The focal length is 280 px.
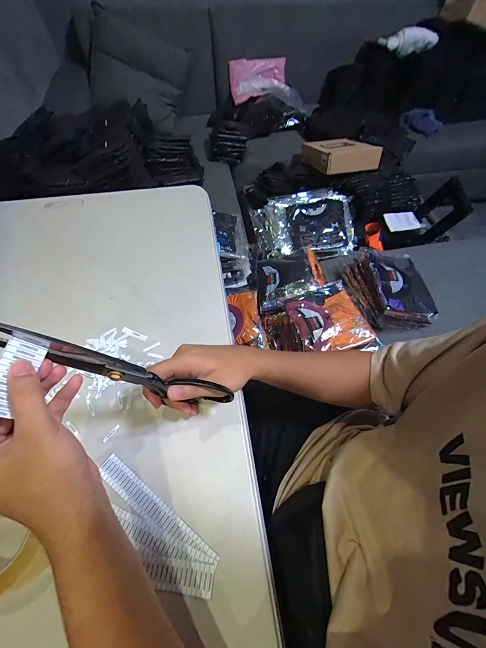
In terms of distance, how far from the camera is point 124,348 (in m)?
0.425

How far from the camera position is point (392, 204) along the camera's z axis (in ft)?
3.806

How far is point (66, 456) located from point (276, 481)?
0.366 meters

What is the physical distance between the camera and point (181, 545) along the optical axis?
30.7 cm

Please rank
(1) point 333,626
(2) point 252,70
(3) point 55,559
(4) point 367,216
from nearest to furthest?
(3) point 55,559, (1) point 333,626, (4) point 367,216, (2) point 252,70

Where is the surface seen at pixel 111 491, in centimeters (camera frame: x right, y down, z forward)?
(-16.0, 20.3, 33.5)

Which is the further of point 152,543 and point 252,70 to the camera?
point 252,70

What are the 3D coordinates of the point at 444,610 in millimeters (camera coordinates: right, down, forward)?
(172, 244, 235)

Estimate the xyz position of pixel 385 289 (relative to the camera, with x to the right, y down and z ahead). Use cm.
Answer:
(40.5, -9.8, 78.5)

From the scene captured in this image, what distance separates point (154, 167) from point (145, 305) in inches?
26.25

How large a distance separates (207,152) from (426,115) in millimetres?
1153

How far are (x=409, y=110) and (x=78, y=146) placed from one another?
1.562m

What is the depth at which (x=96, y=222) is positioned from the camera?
21.56 inches

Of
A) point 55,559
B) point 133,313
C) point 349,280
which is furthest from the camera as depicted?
point 349,280

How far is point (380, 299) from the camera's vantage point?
77.8cm

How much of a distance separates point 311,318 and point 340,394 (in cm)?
33.1

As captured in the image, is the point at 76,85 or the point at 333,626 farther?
the point at 76,85

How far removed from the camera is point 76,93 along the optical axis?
1220mm

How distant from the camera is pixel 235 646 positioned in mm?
268

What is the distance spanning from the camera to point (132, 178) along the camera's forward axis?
76.3 centimetres

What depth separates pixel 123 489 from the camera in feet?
1.102

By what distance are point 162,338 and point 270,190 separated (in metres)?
0.943

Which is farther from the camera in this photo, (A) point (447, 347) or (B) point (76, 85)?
(B) point (76, 85)
